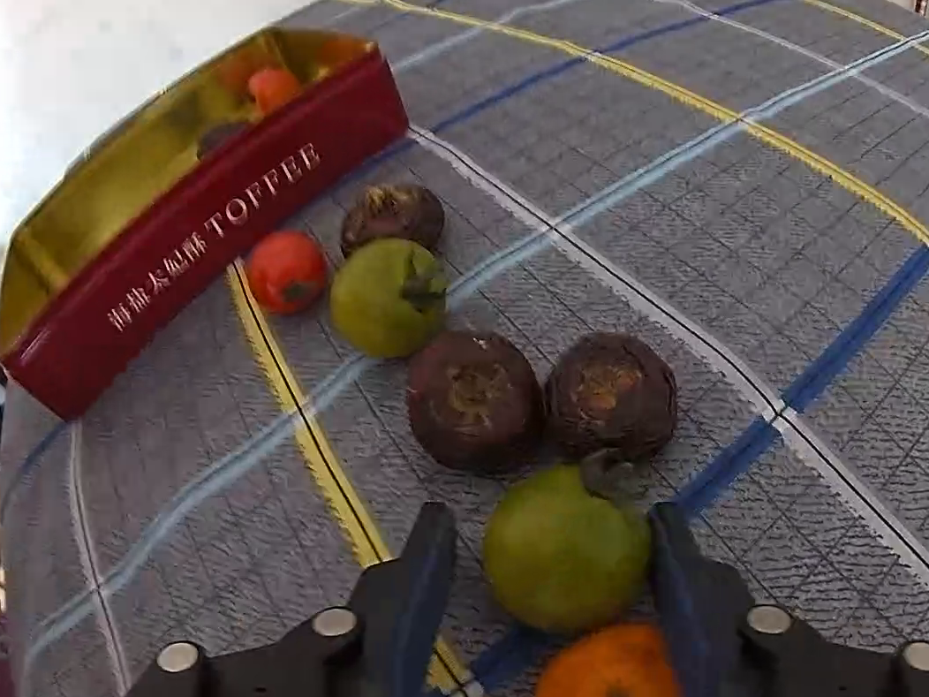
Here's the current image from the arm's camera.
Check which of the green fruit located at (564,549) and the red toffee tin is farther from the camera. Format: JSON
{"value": "red toffee tin"}

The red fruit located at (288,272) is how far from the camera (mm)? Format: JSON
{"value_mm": 171}

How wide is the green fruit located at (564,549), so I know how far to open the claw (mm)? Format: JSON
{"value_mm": 35}

